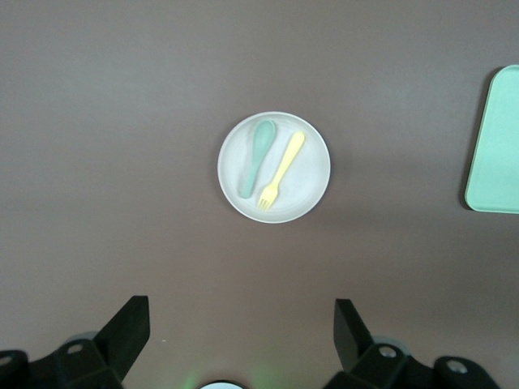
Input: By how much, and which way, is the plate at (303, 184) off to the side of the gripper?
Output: It's 0.087 m right.
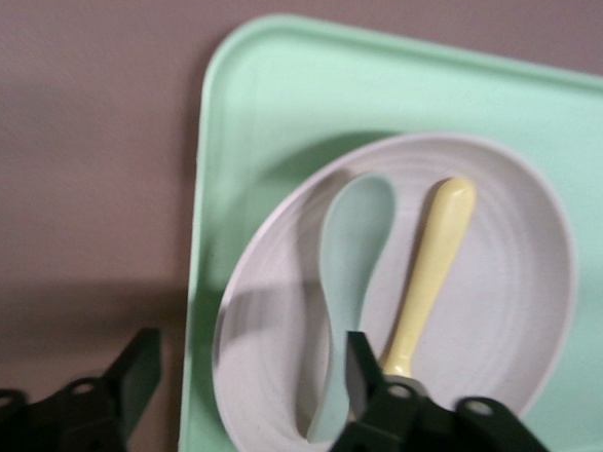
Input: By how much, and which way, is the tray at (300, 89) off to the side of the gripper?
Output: It's 0.020 m right.
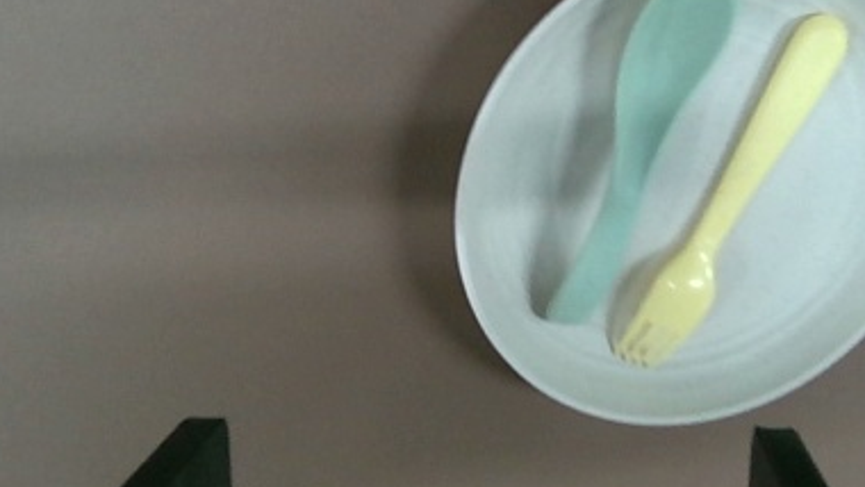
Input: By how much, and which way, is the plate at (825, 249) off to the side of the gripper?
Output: It's 0.130 m right.
